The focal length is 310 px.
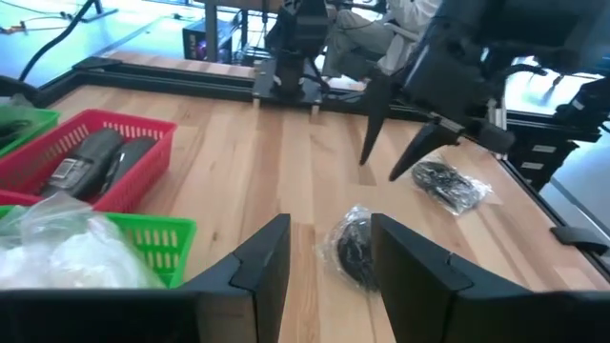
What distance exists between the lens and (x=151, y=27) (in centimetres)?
367.5

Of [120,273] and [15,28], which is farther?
[15,28]

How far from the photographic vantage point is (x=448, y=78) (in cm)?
23.2

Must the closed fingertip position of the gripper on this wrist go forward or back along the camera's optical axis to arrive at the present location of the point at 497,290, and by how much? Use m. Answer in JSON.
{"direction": "back", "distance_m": 0.052}

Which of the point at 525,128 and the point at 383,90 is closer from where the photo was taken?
the point at 383,90

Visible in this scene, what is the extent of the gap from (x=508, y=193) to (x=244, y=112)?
0.43 meters

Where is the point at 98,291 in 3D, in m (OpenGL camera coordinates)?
(-0.024, -0.013, -0.035)

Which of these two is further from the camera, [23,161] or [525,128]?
[525,128]

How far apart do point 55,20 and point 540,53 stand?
4.61m

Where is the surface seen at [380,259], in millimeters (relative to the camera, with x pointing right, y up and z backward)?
(22, -26, -94)

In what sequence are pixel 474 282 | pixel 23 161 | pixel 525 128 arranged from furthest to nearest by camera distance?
pixel 525 128 > pixel 23 161 > pixel 474 282

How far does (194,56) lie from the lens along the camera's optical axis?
87.42 inches

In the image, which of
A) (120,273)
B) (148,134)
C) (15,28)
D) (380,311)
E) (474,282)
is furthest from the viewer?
(15,28)

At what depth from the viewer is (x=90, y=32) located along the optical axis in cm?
323.9

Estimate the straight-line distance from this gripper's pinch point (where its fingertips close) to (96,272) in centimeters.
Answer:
15.1

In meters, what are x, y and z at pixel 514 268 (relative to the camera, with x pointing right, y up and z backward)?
(0.223, -0.101, -0.328)

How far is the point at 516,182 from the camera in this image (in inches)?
18.38

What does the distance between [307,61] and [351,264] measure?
385 millimetres

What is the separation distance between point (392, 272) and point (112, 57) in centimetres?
76.3

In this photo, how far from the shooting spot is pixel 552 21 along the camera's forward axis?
8.51 inches

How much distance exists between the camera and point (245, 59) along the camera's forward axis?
8.241 ft

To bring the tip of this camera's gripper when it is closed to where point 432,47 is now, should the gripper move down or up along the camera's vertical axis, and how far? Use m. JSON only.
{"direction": "up", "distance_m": 0.122}

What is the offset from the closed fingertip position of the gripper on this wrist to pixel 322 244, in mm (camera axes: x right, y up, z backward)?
(6, -54, -211)

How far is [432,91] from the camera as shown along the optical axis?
0.788ft

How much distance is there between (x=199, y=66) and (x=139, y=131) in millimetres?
367

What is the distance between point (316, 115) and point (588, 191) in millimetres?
2386

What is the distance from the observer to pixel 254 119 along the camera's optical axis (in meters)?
0.52
